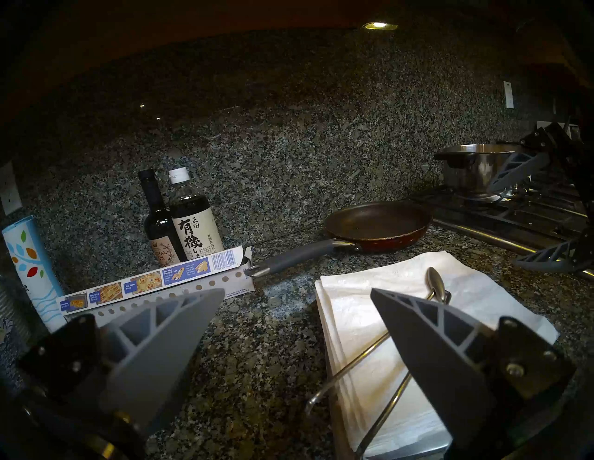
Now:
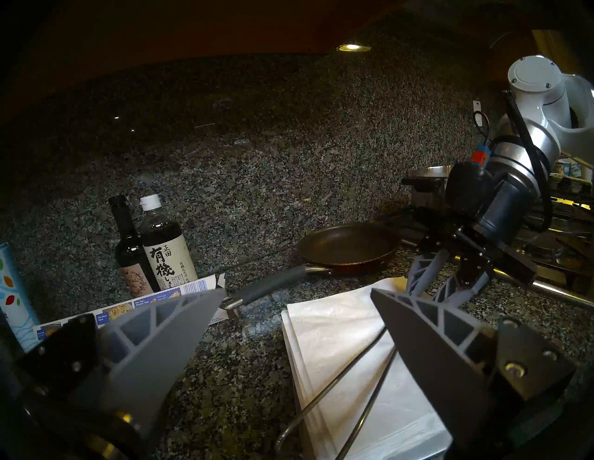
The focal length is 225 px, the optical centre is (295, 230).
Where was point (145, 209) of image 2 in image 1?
[174, 182]
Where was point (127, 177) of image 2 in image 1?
[156, 153]
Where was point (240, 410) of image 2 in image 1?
[265, 377]
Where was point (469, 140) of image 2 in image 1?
[501, 121]
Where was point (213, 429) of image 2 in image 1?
[236, 396]
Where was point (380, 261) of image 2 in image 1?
[409, 238]
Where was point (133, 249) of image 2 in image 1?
[162, 222]
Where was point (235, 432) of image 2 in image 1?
[259, 400]
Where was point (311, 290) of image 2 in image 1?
[337, 265]
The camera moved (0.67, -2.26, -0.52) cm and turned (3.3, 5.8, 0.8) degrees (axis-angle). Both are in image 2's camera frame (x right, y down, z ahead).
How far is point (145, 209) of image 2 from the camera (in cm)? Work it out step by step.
Same point in image 1: (174, 182)
Lens distortion: too large to triangulate
Depth by eye ≈ 34.3 cm
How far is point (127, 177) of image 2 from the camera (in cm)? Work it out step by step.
Same point in image 1: (156, 153)
Lens distortion: too large to triangulate
Depth by eye ≈ 39.5 cm
